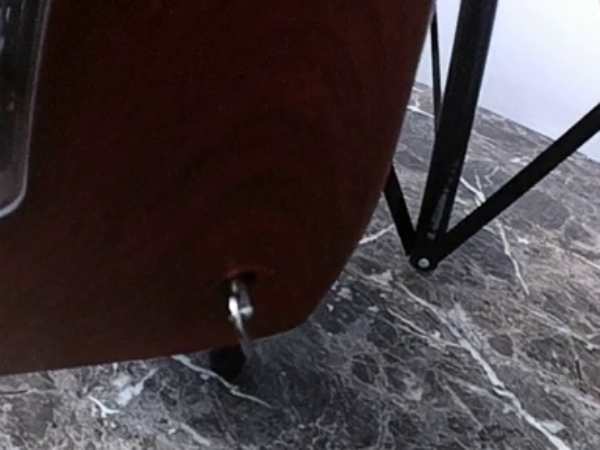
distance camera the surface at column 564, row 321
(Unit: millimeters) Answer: 306mm
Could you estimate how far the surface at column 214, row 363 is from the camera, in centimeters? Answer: 26cm
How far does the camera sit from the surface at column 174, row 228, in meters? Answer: 0.10m
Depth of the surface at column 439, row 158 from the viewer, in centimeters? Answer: 29cm
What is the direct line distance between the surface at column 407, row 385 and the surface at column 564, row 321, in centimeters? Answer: 12cm
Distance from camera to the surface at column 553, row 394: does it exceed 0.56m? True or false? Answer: false
